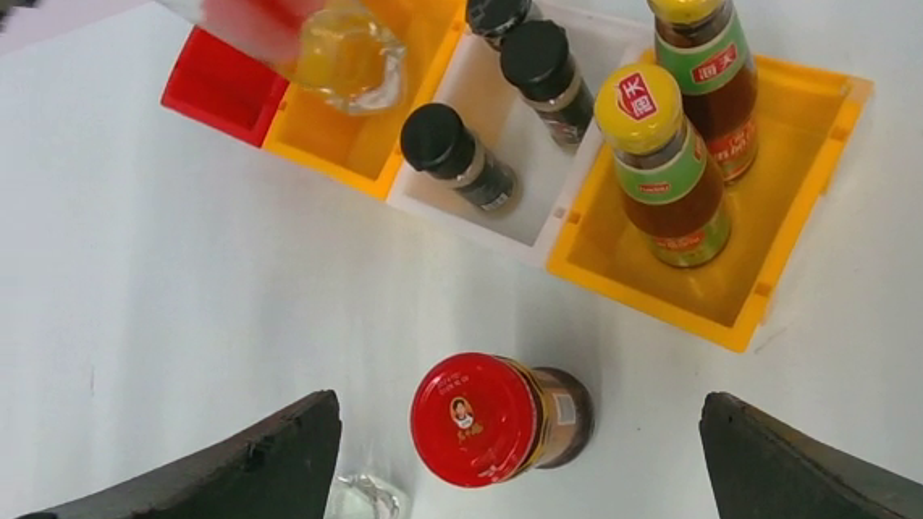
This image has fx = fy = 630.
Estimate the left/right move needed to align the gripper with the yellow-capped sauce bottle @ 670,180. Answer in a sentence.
For the fingers to line up with the yellow-capped sauce bottle @ 670,180, the hand should shift 65 mm to the right.
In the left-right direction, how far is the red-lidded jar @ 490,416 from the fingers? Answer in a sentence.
To be in line with the red-lidded jar @ 490,416, the fingertips should slide 15 mm to the left.
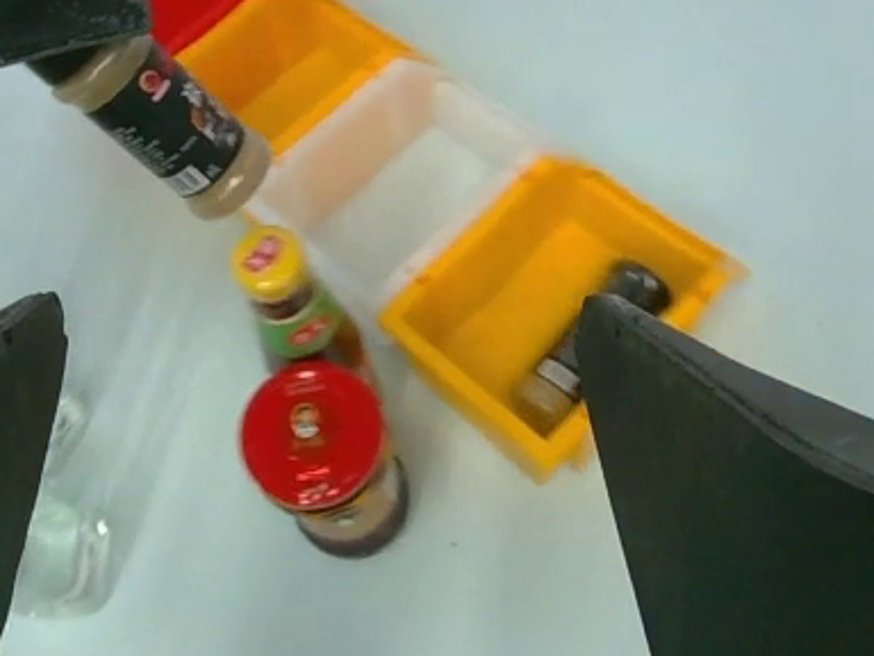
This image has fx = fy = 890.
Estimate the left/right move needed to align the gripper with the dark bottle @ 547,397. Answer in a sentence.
For the fingers to line up with the dark bottle @ 547,397, the hand should shift 119 mm to the right.
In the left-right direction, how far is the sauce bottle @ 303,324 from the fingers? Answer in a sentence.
To be in line with the sauce bottle @ 303,324, the fingertips should slide 9 mm to the left.
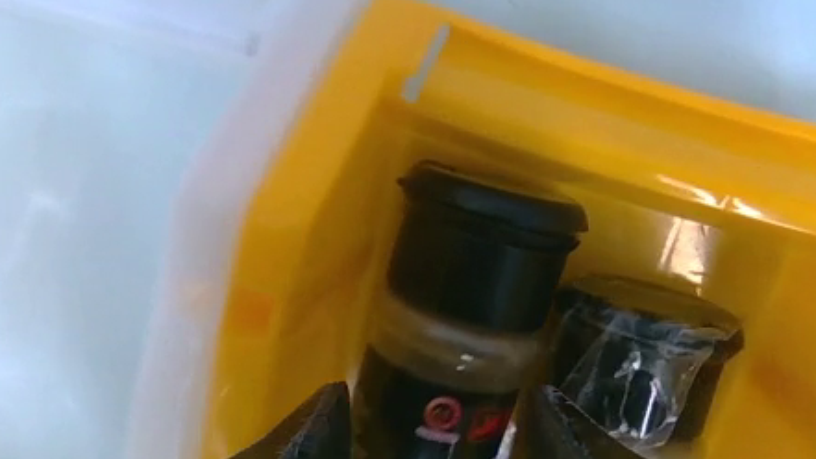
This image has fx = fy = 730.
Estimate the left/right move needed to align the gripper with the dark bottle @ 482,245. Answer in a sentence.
For the fingers to line up with the dark bottle @ 482,245, the hand should shift 9 mm to the right.
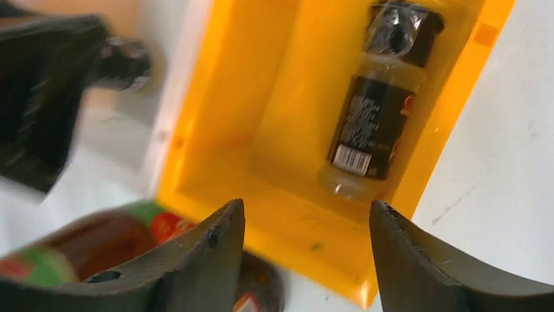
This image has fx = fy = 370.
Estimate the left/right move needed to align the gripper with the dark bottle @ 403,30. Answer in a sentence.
For the fingers to line up with the dark bottle @ 403,30, the hand should shift 47 mm to the right.
